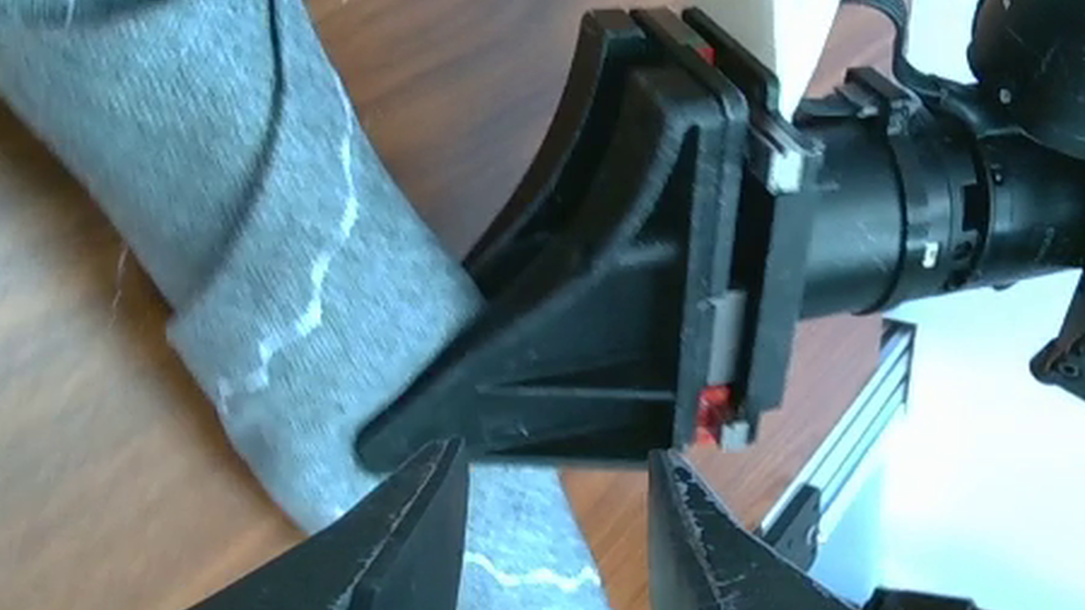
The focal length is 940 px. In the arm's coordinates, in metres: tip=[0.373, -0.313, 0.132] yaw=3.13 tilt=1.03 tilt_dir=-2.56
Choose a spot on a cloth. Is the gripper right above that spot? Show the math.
Cloth: pixel (126, 8)
Where the gripper would land: (211, 337)
Gap right in the image: about -0.006 m
Gap up in the image: about 0.066 m
Image right, in the arm's axes = (cos(yaw), sin(yaw)) = (cos(3.13), sin(3.13)) = (-1.000, 0.012)
Image up, in the arm's axes = (-sin(yaw), cos(yaw)) = (-0.012, -1.000)
Move = gap right * image right + gap up * image up = -0.006 * (-1.000, 0.012) + 0.066 * (-0.012, -1.000) = (0.005, -0.066) m
Target = tip + move = (0.373, -0.313) + (0.005, -0.066) = (0.378, -0.379) m
Length of the move = sqrt(0.005^2 + (-0.066)^2) = 0.066 m
Lined up (within 0.02 m)? 0.066 >= 0.02, so no
